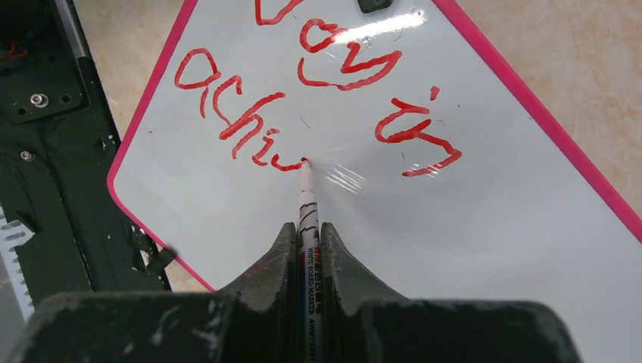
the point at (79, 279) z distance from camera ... 0.311 meters.
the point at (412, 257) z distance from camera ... 0.194 meters.
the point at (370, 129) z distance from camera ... 0.165 meters.
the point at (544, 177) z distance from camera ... 0.145 meters.
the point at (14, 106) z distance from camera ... 0.302 meters.
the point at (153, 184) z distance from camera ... 0.250 meters.
